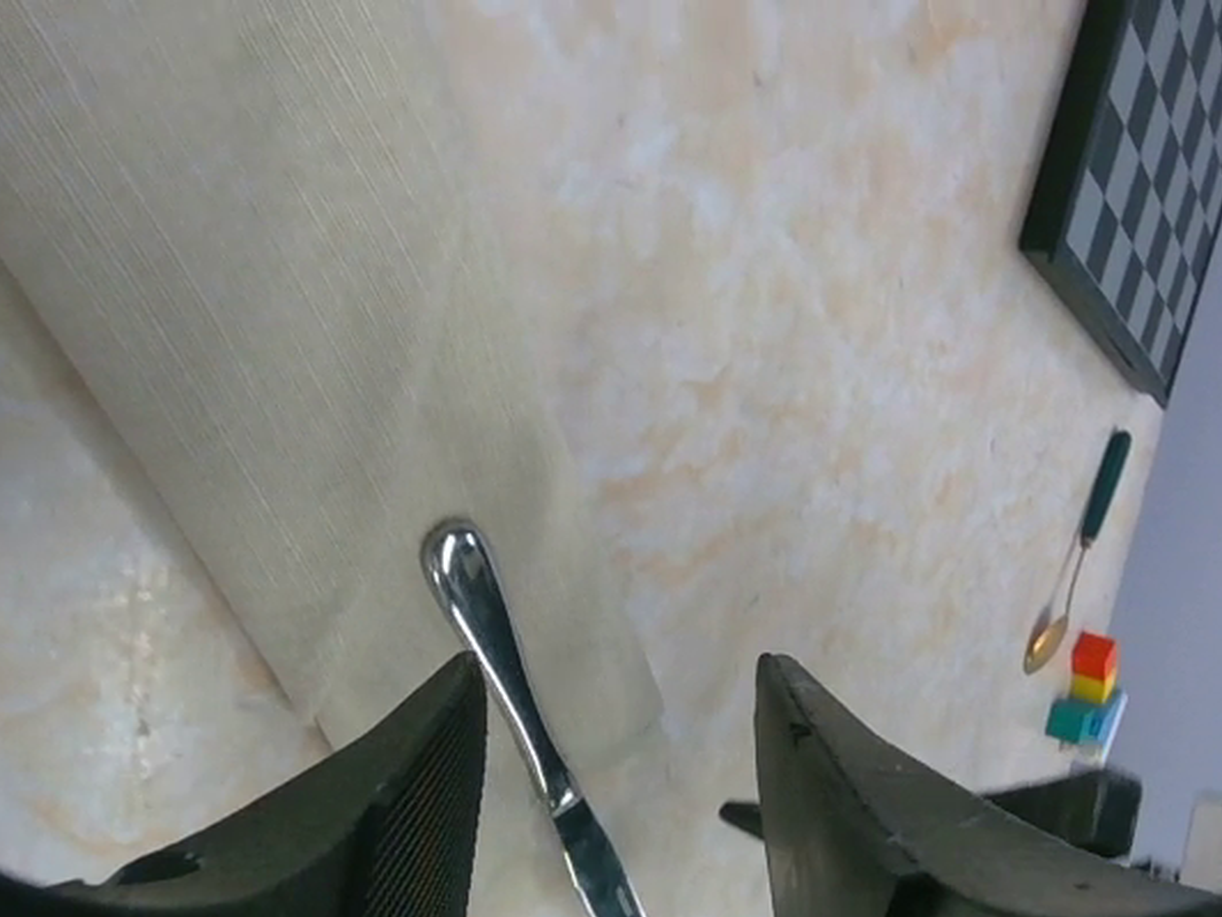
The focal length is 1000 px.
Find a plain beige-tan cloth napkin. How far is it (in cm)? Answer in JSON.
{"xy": [196, 150], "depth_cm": 15.8}
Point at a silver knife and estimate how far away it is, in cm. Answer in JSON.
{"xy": [460, 568], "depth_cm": 23.5}
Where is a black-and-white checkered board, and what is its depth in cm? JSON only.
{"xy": [1170, 56], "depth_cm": 52.2}
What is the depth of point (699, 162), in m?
0.287
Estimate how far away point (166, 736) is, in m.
0.204
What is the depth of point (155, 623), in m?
0.196
